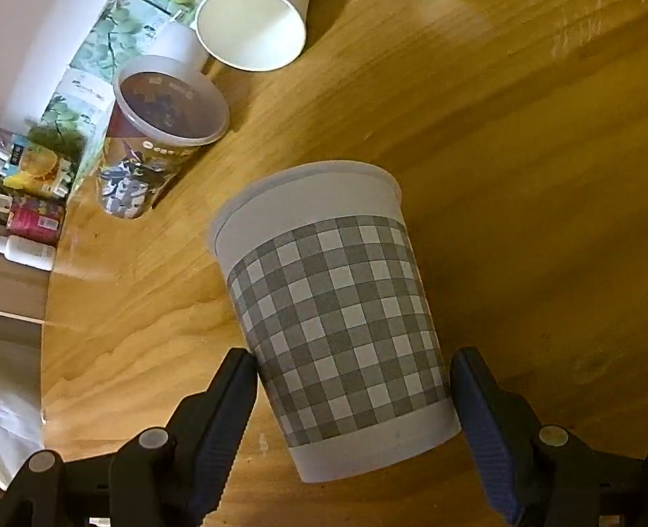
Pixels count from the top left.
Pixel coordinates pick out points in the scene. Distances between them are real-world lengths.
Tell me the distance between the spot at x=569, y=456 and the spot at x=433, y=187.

about 0.118 metres

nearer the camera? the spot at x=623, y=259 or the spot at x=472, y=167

the spot at x=623, y=259

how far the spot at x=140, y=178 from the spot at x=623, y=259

about 0.284 metres

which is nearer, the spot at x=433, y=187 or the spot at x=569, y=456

the spot at x=569, y=456

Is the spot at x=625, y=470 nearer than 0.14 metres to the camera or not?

yes

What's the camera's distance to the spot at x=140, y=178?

about 0.267 metres

